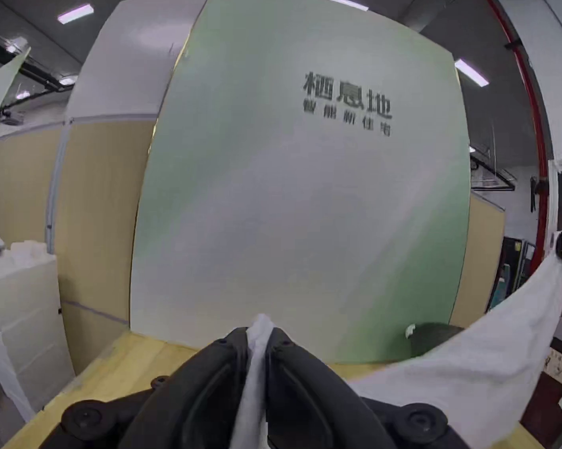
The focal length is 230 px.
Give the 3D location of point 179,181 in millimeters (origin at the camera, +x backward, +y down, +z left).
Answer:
(-563, -120, 274)

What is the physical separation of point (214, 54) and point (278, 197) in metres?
0.516

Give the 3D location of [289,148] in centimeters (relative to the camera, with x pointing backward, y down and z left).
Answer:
(-60.3, -21.1, -2.5)

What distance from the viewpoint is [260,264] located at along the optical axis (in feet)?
1.947

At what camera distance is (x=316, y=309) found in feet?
2.017

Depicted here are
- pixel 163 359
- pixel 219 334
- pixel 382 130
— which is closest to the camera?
pixel 163 359

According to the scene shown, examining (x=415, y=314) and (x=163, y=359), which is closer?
(x=163, y=359)

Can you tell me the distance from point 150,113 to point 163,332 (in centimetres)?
67.0

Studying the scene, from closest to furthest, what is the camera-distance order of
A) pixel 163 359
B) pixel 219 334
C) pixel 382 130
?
pixel 163 359 → pixel 219 334 → pixel 382 130

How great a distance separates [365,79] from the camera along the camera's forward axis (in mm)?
638

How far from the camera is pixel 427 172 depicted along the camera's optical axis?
66.4 centimetres

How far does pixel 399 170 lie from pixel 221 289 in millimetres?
648

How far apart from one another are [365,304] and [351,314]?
0.162ft

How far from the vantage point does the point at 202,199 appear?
1.875 ft

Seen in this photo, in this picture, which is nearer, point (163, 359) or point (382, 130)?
point (163, 359)

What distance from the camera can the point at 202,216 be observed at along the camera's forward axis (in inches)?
22.52

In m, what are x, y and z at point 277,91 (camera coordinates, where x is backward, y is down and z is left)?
(-0.599, -0.397, 0.002)

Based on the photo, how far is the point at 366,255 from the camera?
633mm

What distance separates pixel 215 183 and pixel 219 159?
6.7 centimetres

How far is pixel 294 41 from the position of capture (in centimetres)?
60.5

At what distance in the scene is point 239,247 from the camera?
586 mm

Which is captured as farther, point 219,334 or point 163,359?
point 219,334

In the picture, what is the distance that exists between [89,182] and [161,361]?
1.944 feet
